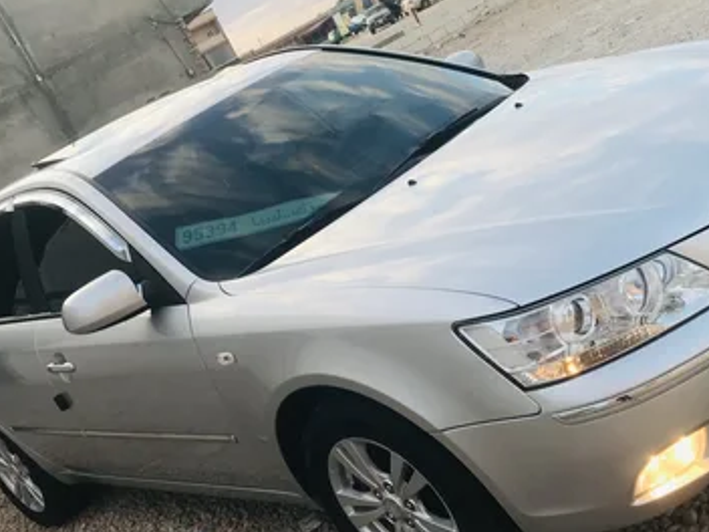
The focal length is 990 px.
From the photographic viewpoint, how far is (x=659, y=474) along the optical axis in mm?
2288

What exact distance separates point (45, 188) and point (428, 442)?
1.97 meters

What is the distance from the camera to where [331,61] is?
4.08 meters

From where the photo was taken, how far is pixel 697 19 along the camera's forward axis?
9413 mm

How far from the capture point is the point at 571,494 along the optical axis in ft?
7.64

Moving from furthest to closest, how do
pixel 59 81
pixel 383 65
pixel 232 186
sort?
pixel 59 81, pixel 383 65, pixel 232 186

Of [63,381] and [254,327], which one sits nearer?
[254,327]

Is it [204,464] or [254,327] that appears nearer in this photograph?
[254,327]

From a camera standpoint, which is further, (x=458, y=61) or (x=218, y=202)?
(x=458, y=61)

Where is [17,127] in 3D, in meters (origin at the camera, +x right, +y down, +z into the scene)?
(-8.35, -3.41, 24.61)

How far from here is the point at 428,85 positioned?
3.84m

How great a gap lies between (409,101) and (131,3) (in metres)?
23.1

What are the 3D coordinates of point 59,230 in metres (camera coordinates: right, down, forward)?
(-1.08, -0.13, 3.64)

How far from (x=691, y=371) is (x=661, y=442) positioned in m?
0.18

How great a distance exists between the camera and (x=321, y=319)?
260cm

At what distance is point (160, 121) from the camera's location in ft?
12.4

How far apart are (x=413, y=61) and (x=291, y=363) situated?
1.92m

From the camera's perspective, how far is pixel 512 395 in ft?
7.42

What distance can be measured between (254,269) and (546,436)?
1096 millimetres

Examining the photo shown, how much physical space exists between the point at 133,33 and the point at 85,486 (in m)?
22.1

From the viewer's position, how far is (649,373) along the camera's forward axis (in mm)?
2200

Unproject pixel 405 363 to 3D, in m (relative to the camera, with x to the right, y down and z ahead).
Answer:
(0.13, 0.24, 2.40)

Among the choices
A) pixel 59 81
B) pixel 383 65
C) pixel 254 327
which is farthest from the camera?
pixel 59 81
